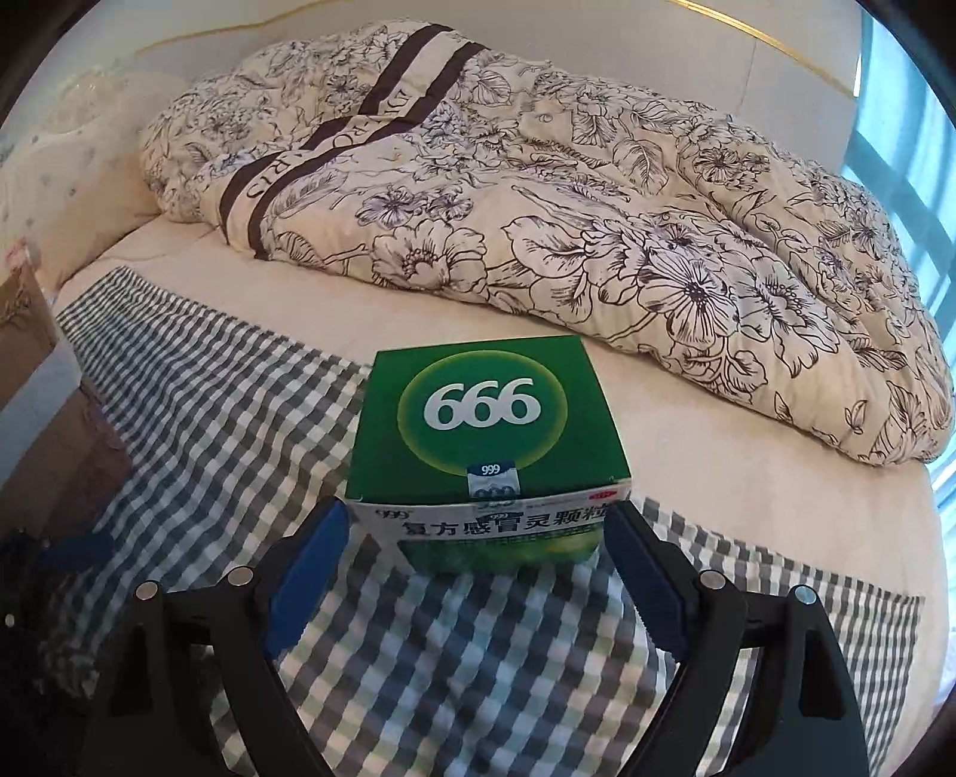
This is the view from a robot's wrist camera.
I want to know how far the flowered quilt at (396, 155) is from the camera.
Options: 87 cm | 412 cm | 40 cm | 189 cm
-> 40 cm
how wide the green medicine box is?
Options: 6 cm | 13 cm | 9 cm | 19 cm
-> 9 cm
